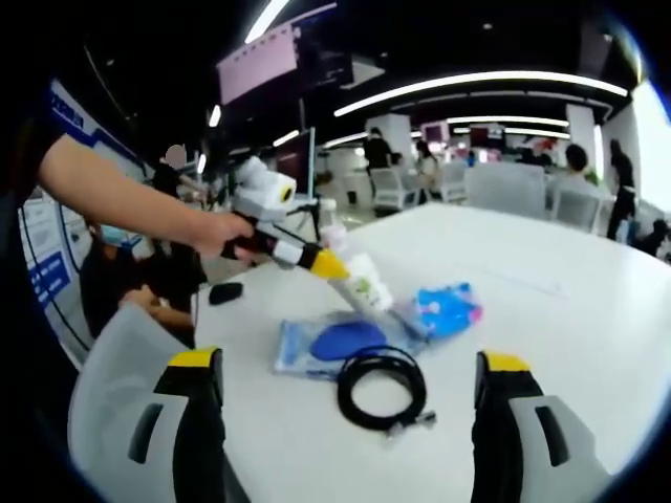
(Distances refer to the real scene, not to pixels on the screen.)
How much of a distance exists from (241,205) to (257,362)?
231 millimetres

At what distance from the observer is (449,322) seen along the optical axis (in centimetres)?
29.4

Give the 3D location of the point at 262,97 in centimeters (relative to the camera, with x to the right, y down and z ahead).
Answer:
(-29.6, -56.0, 60.6)

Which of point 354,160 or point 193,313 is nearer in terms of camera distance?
point 193,313

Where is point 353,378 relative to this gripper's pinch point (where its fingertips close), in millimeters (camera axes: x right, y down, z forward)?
(-1, 95, 113)

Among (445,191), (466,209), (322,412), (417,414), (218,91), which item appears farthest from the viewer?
(445,191)

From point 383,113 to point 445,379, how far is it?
221.76 inches

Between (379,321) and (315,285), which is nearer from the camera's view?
(379,321)

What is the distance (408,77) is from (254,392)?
15.104 ft

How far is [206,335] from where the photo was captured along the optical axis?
35.6 cm

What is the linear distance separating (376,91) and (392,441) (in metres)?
5.047

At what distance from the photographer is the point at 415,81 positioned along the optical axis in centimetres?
307.6

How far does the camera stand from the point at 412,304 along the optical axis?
299 millimetres

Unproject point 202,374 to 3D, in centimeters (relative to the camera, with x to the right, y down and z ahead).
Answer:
(-6.0, 5.0, 6.9)

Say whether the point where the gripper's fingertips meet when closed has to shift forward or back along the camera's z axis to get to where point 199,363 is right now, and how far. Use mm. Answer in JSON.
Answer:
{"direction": "back", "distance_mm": 52}

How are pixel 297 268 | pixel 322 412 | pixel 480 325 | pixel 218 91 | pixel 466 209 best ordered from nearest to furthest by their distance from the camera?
pixel 322 412 → pixel 480 325 → pixel 297 268 → pixel 218 91 → pixel 466 209

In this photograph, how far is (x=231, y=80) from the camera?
60.3 cm

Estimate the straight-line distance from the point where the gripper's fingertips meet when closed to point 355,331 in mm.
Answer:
207

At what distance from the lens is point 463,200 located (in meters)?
2.698

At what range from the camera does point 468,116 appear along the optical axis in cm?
394.1

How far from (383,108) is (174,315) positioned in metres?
5.578

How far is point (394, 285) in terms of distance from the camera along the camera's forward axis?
452 mm

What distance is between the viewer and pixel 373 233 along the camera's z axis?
2.576ft

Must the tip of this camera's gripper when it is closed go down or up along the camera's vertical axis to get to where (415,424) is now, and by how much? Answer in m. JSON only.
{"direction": "down", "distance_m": 0.127}

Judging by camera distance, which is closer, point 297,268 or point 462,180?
point 297,268

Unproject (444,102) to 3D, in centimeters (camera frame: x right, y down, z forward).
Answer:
(236.1, -367.9, 402.5)

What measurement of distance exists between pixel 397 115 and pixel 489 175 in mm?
4535
